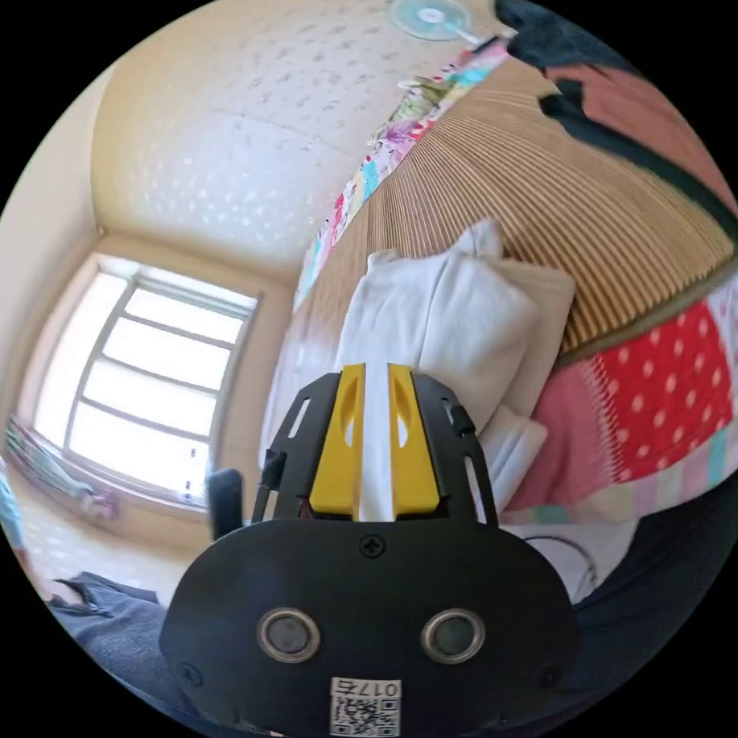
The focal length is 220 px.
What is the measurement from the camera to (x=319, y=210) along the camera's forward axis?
138.0cm

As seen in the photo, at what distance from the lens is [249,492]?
59.04 inches

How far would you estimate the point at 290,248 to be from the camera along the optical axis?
1658 mm

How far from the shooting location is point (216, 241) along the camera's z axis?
147.8 centimetres

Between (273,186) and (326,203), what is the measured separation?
402 mm

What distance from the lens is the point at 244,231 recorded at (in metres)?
1.457

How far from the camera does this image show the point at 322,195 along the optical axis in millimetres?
1276

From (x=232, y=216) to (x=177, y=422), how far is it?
1785mm

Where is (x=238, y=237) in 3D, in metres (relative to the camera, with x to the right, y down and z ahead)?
(-1.078, -1.085, 1.499)

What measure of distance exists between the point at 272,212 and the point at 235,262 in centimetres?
64.3

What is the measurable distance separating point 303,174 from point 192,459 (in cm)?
232.6

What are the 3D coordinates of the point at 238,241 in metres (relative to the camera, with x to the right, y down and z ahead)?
(-1.089, -1.069, 1.524)

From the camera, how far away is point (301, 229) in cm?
151.4

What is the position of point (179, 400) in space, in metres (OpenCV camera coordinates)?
(-1.761, 0.281, 1.635)

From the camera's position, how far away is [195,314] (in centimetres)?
182.2

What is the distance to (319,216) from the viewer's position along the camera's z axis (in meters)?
1.423
